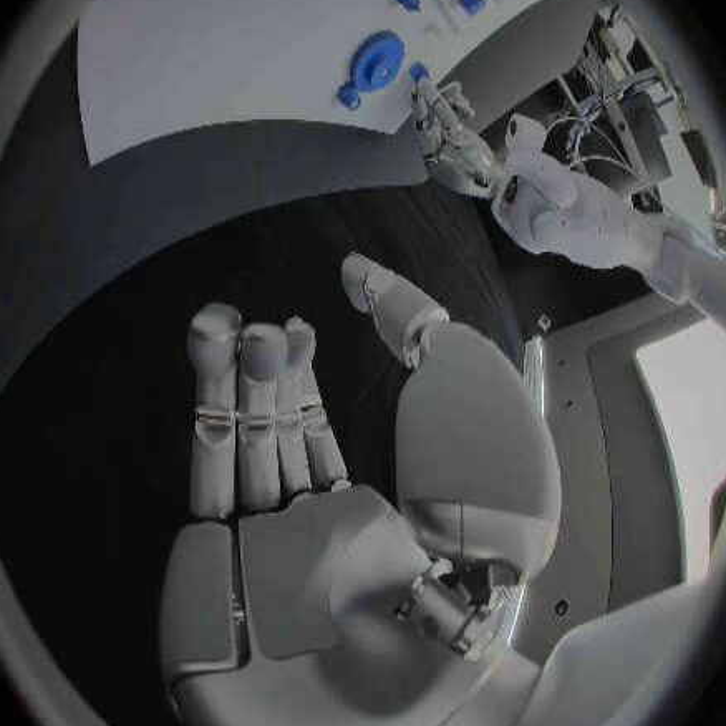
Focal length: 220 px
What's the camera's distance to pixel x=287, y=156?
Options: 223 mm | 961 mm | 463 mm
223 mm
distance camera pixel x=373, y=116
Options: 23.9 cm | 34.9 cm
23.9 cm
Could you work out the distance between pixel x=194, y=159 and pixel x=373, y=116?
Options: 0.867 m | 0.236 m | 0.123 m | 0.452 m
0.236 m
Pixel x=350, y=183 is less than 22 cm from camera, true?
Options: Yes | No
No
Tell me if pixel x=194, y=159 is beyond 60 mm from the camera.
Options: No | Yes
Yes
